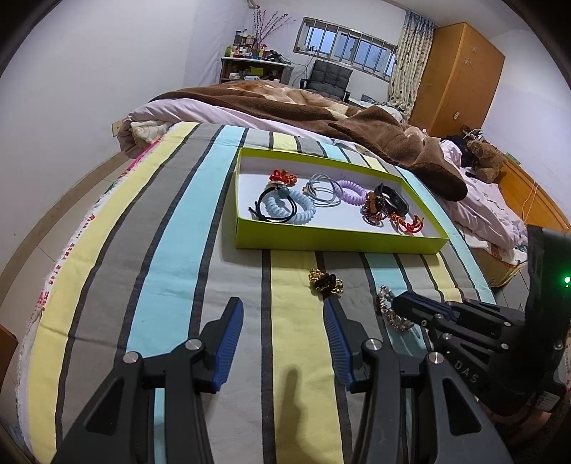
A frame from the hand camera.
1. Need to know the nearer one: the point at (250, 59) or the point at (427, 323).
I'd say the point at (427, 323).
2. Need to know the nearer one: the point at (363, 342) or the point at (187, 172).
I'd say the point at (363, 342).
3. Need to know the nearer one: the point at (404, 139) or the point at (384, 98).
I'd say the point at (404, 139).
